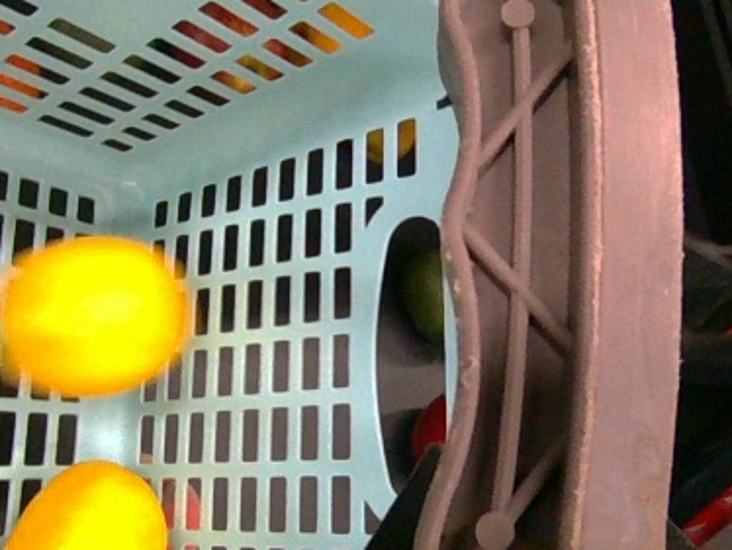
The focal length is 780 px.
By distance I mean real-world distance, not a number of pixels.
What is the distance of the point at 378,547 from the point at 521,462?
0.02m

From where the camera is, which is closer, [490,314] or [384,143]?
[490,314]

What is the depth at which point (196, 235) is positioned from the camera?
1.179 feet

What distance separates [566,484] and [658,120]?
3.6 cm

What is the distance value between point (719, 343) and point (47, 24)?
251mm

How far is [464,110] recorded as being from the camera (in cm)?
7.7

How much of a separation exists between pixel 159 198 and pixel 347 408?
15.1cm

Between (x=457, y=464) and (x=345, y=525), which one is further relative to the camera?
(x=345, y=525)

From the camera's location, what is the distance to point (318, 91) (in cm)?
32.1

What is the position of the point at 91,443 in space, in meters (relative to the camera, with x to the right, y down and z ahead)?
(-0.120, 0.075, 0.355)

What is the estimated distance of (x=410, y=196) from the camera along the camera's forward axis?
0.972ft

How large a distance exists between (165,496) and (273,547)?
73mm

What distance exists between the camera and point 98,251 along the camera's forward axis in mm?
307

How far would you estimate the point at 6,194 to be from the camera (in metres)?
0.35

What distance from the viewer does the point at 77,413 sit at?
355 mm

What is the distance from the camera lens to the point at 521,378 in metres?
0.07

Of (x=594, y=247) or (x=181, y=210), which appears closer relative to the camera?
(x=594, y=247)

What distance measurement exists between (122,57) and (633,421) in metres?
0.28

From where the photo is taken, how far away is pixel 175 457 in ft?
1.18

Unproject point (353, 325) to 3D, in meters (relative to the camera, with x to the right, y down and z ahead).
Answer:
(-0.004, 0.020, 0.308)

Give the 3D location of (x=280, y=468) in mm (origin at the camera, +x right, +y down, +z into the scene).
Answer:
(-34, 79, 321)
